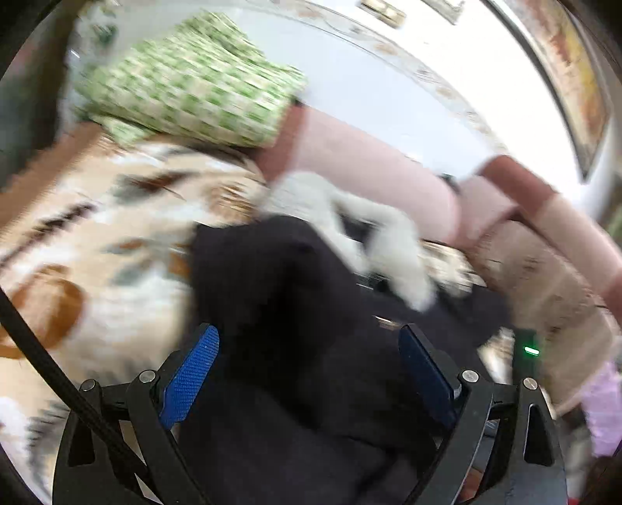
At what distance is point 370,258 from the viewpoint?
41.8 centimetres

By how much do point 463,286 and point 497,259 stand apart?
27.0cm

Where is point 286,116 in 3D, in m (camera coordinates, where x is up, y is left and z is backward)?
(0.376, 0.061, -0.550)

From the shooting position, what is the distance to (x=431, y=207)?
28.17 inches

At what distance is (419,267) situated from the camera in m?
0.435

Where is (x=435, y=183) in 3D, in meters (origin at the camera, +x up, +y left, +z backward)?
(0.277, -0.461, -0.756)

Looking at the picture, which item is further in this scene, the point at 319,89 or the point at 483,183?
the point at 483,183

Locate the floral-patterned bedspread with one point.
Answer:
(97,241)

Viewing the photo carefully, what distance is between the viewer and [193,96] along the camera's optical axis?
1.170 feet

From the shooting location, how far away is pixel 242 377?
19.3 centimetres

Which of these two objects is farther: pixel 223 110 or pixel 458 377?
pixel 223 110

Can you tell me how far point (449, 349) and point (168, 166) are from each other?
2.101 ft

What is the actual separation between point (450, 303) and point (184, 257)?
0.507 m

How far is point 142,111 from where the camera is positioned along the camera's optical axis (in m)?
0.348

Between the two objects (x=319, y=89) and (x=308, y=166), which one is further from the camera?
(x=319, y=89)

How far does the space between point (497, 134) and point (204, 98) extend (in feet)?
4.128

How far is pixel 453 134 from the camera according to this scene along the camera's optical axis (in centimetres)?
80.2

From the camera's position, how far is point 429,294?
441 mm
